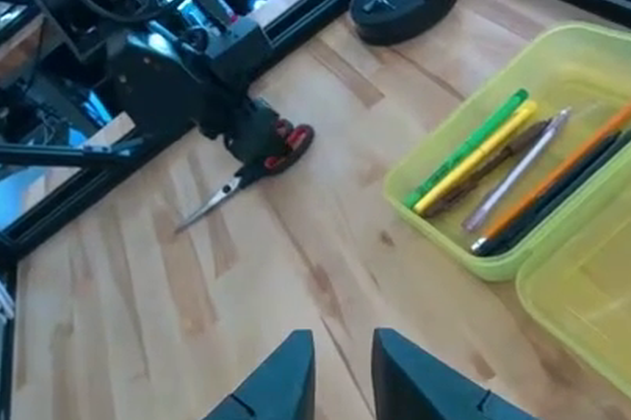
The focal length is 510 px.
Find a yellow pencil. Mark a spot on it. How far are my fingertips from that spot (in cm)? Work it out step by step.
Where the fingertips would meet: pixel (353, 357), depth ≈ 10.9 cm
Yellow pencil: pixel (528, 108), depth ≈ 42.9 cm
Forward = object depth - fingertip depth = 42.9 - 10.9 = 32.0 cm
Right of the fingertips ≈ 17.9 cm
Down from the fingertips ≈ -15.4 cm
Straight-line distance = sqrt(forward^2 + right^2 + down^2) = sqrt(32.0^2 + 17.9^2 + (-15.4)^2) = 39.8 cm
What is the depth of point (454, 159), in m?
0.433
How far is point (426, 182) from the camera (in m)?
0.440
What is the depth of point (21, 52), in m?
1.498
